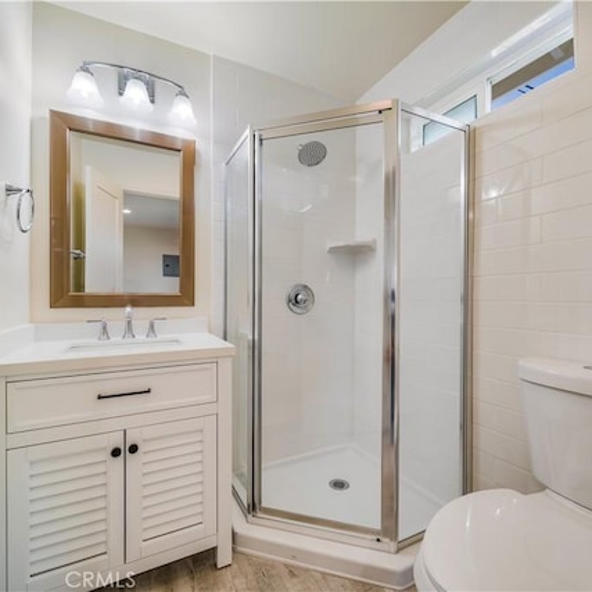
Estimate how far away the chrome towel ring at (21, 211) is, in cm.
129.8
